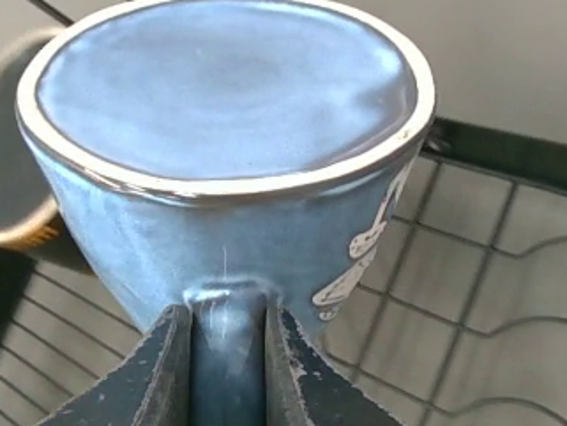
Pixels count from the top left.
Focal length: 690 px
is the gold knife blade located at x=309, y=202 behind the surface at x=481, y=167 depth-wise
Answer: No gold knife blade visible.
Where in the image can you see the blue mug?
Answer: x=221, y=121
